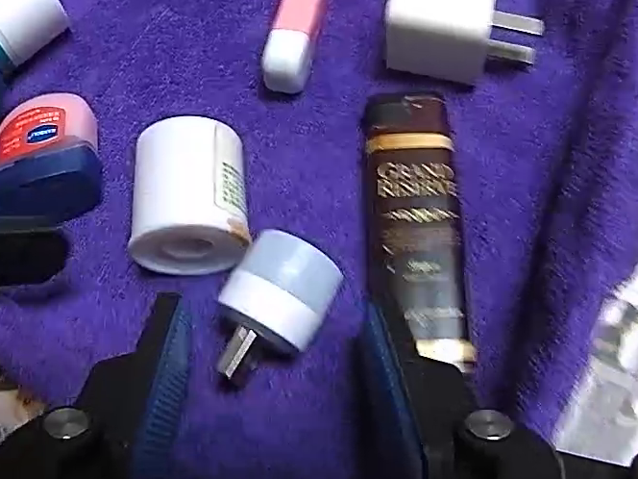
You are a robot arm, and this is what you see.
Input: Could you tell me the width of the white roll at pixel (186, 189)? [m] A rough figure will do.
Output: 0.03m.
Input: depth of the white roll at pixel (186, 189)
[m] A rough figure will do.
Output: 0.13m.
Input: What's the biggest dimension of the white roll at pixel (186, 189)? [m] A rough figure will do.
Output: 0.04m.
